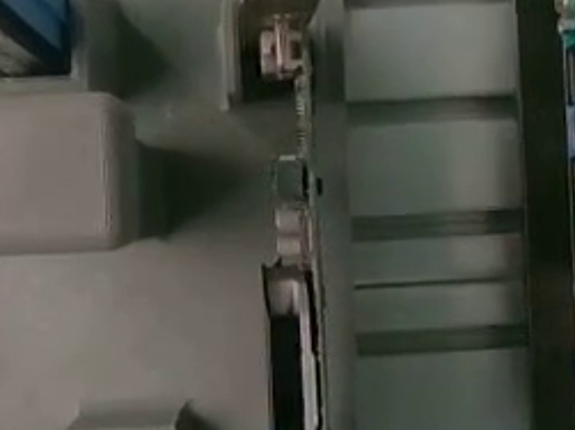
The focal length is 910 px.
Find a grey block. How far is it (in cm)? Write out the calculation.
Position in the image: (53, 154)
Edge pixels: (50, 95), (58, 253)
Size in the image = √((58 − 50)² + (253 − 95)²) = 158 px
Actual size ≈ 2.8 cm
Distance = focal length × actual size ÷ size in the image = 910 × 2.8 ÷ 158 = 16.1 cm
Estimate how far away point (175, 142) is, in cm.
30.2
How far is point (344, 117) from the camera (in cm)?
30.3
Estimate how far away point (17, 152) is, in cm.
16.2
